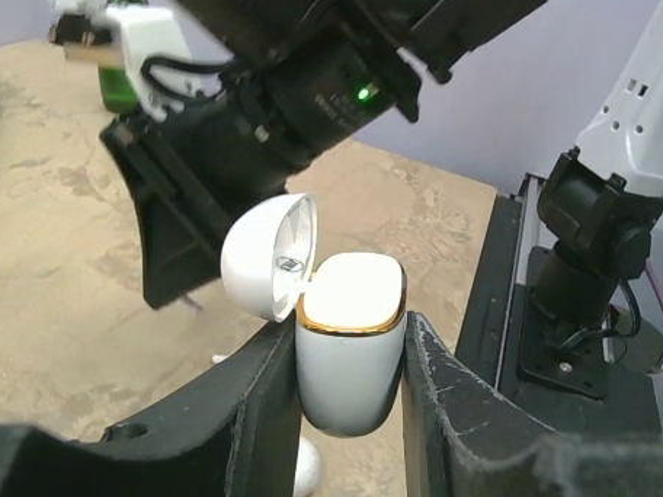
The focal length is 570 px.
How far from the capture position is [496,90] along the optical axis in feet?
2.31

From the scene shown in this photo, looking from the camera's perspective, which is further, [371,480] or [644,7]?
[644,7]

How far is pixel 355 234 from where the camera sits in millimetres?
569

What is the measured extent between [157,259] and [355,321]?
0.26 meters

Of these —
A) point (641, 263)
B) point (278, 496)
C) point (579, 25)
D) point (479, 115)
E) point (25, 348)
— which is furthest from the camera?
point (479, 115)

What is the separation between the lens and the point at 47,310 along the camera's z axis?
1.383 ft

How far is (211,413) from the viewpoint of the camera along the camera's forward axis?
8.3 cm

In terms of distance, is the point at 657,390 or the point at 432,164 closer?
the point at 657,390

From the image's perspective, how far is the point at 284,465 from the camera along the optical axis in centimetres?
10.8

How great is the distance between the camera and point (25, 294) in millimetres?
430

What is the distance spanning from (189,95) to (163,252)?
0.09 meters

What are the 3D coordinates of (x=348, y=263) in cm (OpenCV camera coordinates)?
(0.4, 0.4, 13.2)

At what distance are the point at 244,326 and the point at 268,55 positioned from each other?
0.789 feet

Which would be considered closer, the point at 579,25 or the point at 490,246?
the point at 490,246

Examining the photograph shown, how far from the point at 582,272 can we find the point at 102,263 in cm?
38.8

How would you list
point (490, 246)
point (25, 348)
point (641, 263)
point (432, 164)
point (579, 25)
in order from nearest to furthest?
point (25, 348), point (641, 263), point (490, 246), point (579, 25), point (432, 164)

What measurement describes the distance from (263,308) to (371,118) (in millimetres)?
188

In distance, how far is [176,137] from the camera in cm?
29.5

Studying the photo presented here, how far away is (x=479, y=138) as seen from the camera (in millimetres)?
744

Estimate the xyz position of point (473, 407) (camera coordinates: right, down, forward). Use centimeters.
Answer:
(2.1, 2.4, 8.4)

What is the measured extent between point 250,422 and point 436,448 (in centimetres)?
2.8

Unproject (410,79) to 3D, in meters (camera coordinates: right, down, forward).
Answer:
(0.040, -0.085, 0.282)

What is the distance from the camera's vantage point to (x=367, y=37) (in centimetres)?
26.0
